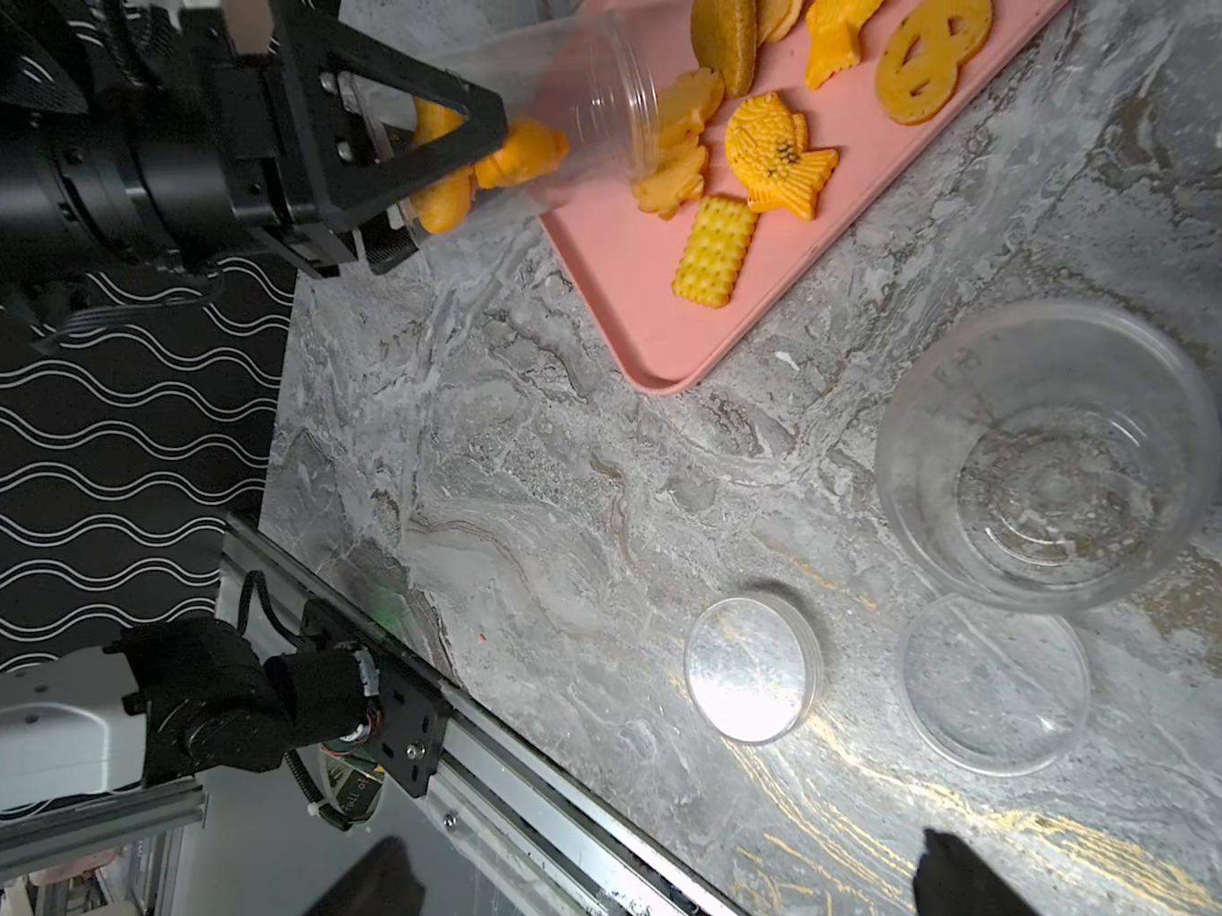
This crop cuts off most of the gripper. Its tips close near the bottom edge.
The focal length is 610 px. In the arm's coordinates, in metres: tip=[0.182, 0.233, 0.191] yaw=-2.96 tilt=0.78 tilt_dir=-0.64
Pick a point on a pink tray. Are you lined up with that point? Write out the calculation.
Pink tray: pixel (617, 245)
Spot straight below the gripper: (925, 695)
Gap right in the image ≈ -0.158 m
Gap up in the image ≈ 0.218 m
Image right, in the arm's axes = (cos(yaw), sin(yaw)) = (cos(-2.96), sin(-2.96)) = (-0.984, -0.181)
Image up, in the arm's axes = (-sin(yaw), cos(yaw)) = (0.181, -0.984)
Move = gap right × image right + gap up × image up = -0.158 × (-0.984, -0.181) + 0.218 × (0.181, -0.984) = (0.195, -0.186) m
New position = tip + move = (0.182, 0.233) + (0.195, -0.186) = (0.377, 0.047) m
Distance to move = √(0.195² + (-0.186)²) = 0.269 m
Lined up (within 0.02 m)? 0.269 ≥ 0.02, so no
